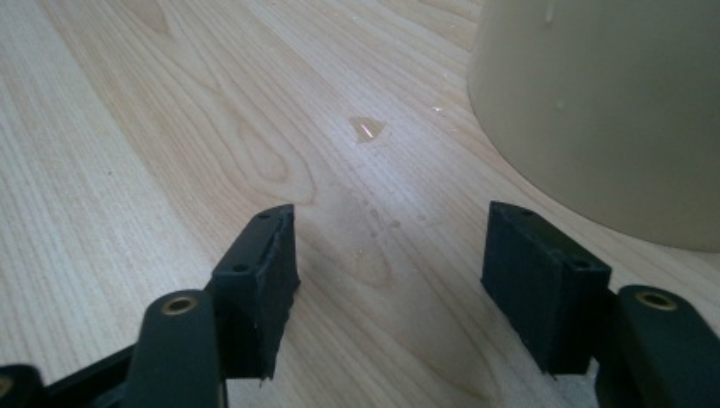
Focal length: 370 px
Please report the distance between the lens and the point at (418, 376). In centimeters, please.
9.3 cm.
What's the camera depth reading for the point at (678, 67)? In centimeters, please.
7.7 cm.
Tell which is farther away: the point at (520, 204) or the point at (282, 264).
The point at (520, 204).
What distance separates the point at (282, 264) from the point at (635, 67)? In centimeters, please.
8.9 cm.
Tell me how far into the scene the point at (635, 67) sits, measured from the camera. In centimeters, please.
8.2 cm.
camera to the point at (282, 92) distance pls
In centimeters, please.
14.8 cm.
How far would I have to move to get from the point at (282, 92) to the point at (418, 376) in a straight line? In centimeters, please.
11.4 cm.
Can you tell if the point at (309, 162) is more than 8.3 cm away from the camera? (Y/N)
Y.
